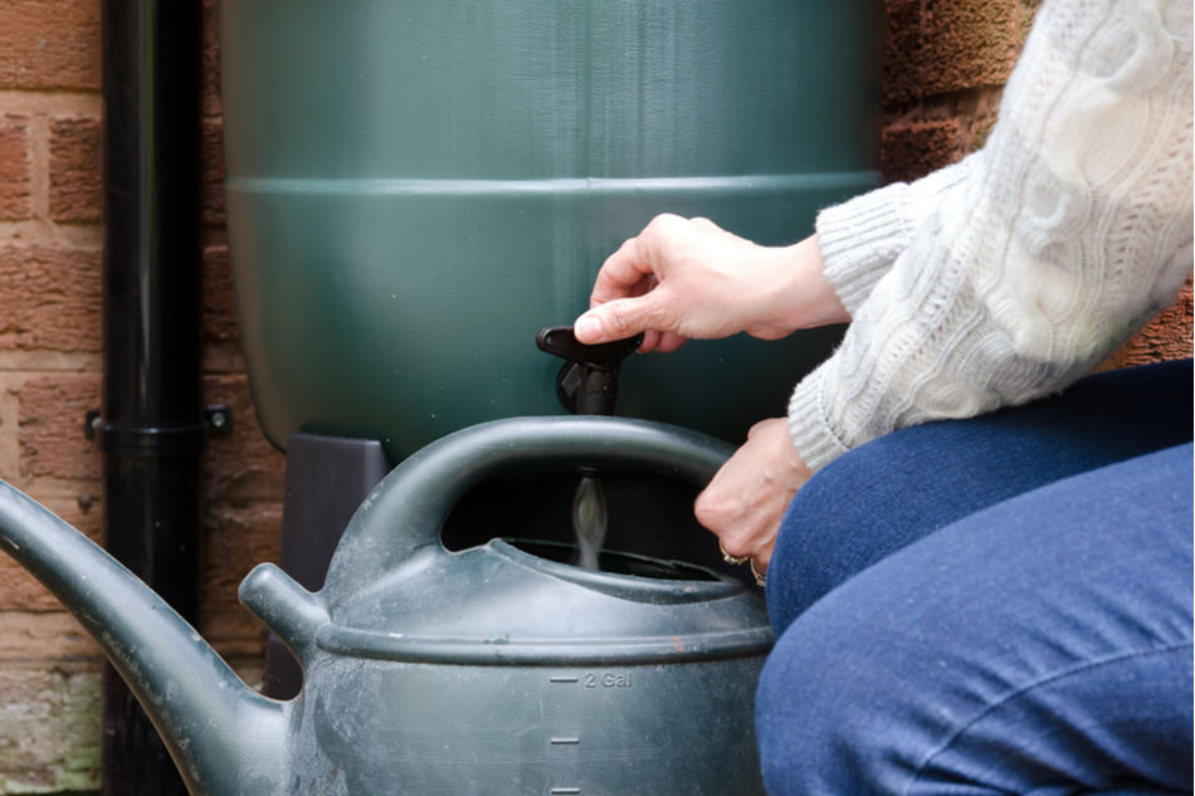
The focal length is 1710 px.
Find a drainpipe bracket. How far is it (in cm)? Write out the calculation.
Position in the image: (159, 435)
Edges: (87, 438), (232, 429)
Apparent size = sqrt((232 - 87)^2 + (438 - 429)^2) = 145 px
Actual size: about 11.2 cm
Depth = focal length * actual size / apparent size = 1710 * 11.2 / 145 = 132.1 cm
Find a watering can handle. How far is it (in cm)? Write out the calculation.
Position in the image: (493, 454)
Edges: (346, 530), (731, 447)
Apparent size = sqrt((731 - 346)^2 + (530 - 447)^2) = 394 px
Actual size: about 22.2 cm
Depth = focal length * actual size / apparent size = 1710 * 22.2 / 394 = 96.4 cm
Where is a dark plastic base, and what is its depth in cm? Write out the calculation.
Position in the image: (318, 525)
Edges: (271, 696), (341, 436)
Apparent size = sqrt((341 - 271)^2 + (696 - 436)^2) = 269 px
Actual size: about 17.3 cm
Depth = focal length * actual size / apparent size = 1710 * 17.3 / 269 = 110.0 cm
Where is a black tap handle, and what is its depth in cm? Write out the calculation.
Position in the image: (586, 370)
Edges: (552, 327), (613, 413)
Apparent size = sqrt((613 - 552)^2 + (413 - 327)^2) = 105 px
Actual size: about 6.3 cm
Depth = focal length * actual size / apparent size = 1710 * 6.3 / 105 = 102.6 cm
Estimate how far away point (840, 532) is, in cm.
84.0
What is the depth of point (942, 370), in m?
0.84
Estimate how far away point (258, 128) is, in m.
1.10
